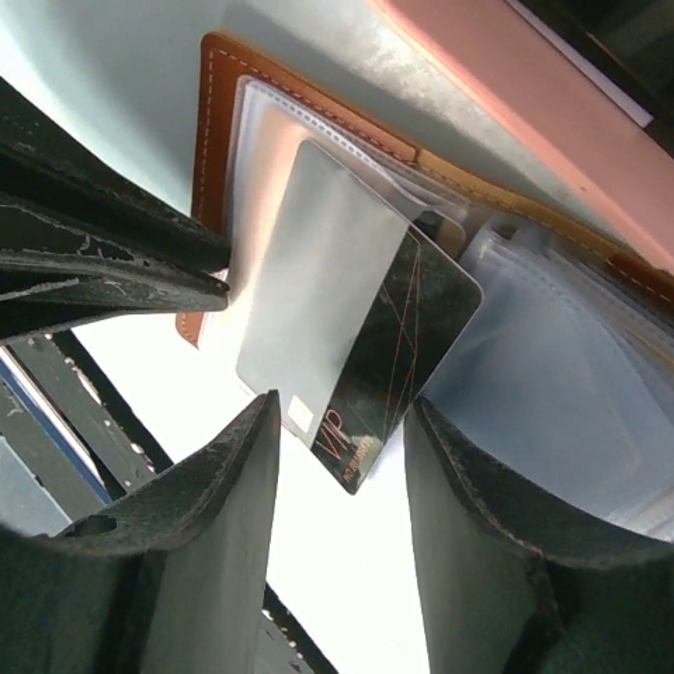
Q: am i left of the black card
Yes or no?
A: yes
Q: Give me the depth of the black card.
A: 13.4 centimetres
